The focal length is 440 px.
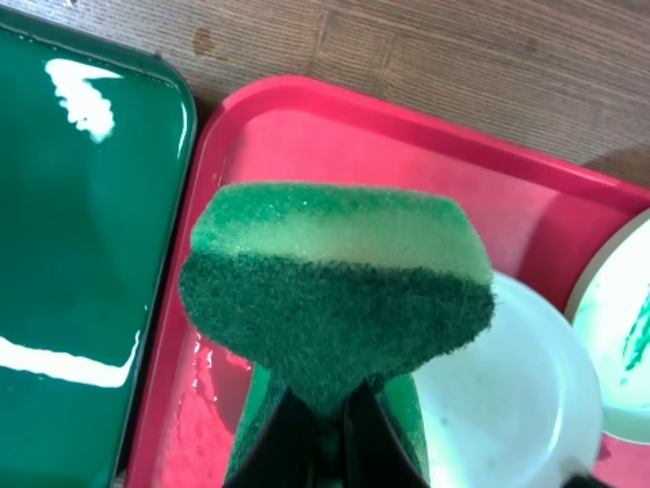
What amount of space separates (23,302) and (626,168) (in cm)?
35.4

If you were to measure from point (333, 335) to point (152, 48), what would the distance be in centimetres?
20.0

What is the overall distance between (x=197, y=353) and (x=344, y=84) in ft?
0.562

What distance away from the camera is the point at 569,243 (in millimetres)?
268

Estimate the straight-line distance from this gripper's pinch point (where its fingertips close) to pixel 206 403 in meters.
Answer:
0.194

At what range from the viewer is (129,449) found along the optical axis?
10.47 inches

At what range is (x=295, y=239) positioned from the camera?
74 mm

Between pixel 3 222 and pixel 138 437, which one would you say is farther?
pixel 138 437

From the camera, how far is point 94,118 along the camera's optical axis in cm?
21.7

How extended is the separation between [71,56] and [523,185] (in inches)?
9.75

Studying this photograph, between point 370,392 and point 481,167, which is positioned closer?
point 370,392

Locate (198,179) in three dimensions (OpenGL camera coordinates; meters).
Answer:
(-0.063, 0.032, -0.221)

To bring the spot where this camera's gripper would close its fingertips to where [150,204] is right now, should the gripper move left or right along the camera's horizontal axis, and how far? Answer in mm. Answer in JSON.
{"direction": "left", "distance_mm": 91}

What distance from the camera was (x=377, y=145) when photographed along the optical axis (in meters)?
0.239

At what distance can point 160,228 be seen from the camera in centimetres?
23.4

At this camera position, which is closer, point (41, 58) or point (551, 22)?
point (41, 58)

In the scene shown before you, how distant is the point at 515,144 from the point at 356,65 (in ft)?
0.313

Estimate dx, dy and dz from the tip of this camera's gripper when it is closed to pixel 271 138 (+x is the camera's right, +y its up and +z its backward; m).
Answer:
(-0.028, 0.089, -0.136)

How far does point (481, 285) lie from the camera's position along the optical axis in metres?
0.075

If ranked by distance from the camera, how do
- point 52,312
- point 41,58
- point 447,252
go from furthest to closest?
point 52,312
point 41,58
point 447,252

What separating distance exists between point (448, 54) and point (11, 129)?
225mm

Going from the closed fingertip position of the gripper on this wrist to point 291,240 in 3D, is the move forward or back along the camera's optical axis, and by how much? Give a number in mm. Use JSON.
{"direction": "back", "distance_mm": 21}

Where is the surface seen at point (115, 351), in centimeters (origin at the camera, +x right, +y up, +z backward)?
(-11.7, -6.0, -24.6)

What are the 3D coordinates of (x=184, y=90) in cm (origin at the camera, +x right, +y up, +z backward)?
(-7.0, 7.6, -21.9)

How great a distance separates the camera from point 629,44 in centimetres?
24.6

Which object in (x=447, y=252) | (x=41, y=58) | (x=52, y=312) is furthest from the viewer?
(x=52, y=312)

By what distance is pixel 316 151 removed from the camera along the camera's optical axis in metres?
0.236
